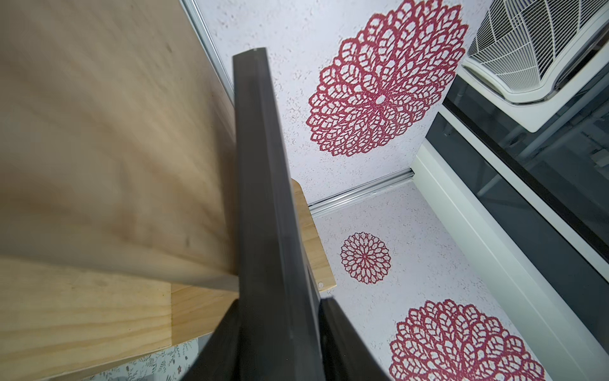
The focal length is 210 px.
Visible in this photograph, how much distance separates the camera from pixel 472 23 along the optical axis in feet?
1.352

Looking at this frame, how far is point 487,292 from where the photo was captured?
0.654 m

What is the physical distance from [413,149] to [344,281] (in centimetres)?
49.2

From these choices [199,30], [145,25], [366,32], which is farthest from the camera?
[366,32]

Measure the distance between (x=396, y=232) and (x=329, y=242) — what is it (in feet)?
0.809

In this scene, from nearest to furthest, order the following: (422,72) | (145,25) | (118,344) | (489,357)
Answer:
(145,25)
(118,344)
(422,72)
(489,357)

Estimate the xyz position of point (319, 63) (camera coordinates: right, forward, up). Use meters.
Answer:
(0.056, 0.399, 0.220)

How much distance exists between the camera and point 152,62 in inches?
3.00

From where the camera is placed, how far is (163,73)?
8.1cm

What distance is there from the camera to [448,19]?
1.289 ft

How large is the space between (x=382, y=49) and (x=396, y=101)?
0.155 m

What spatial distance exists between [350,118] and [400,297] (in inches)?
22.17

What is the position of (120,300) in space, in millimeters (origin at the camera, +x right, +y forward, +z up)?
(-208, 262, -128)

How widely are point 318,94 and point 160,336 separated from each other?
478 millimetres

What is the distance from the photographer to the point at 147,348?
279mm

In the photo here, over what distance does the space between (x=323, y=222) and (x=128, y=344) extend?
68.2cm

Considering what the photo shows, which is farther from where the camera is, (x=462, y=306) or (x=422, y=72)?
(x=462, y=306)

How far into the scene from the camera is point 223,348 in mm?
65

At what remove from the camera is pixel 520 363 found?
569mm

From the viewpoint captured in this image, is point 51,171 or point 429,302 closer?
point 51,171

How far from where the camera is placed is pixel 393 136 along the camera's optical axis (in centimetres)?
63.8

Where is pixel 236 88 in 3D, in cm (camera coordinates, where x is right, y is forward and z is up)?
(-3.0, 11.8, 5.2)

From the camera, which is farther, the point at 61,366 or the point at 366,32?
the point at 366,32
